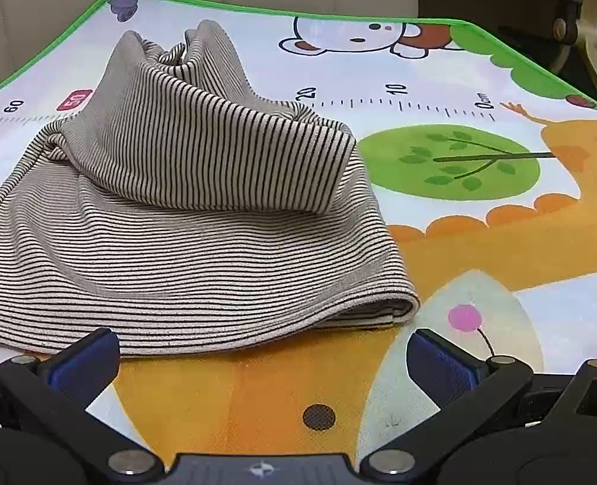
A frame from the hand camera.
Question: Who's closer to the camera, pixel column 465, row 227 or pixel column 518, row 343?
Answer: Pixel column 518, row 343.

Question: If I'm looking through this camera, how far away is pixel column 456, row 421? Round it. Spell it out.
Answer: Seven centimetres.

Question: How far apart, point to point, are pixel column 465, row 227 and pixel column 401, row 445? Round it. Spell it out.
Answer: Twenty-three centimetres.

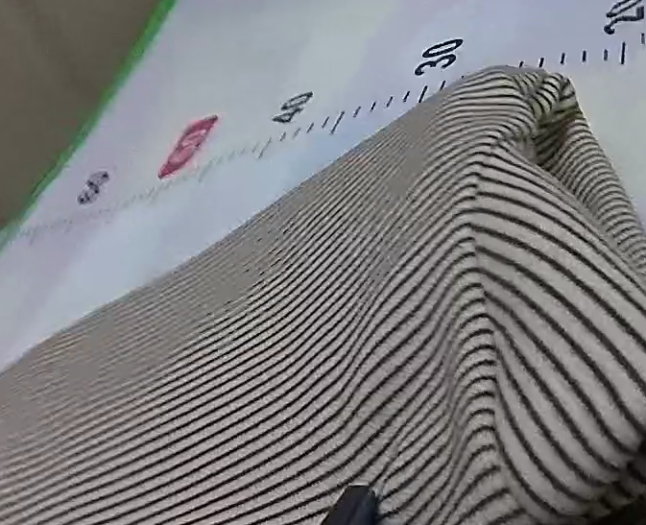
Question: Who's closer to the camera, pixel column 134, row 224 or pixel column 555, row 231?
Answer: Pixel column 555, row 231.

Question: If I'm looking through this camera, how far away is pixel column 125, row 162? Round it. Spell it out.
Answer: Fifty-three centimetres.

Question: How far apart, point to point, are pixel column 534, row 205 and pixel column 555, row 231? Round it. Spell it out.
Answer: One centimetre.

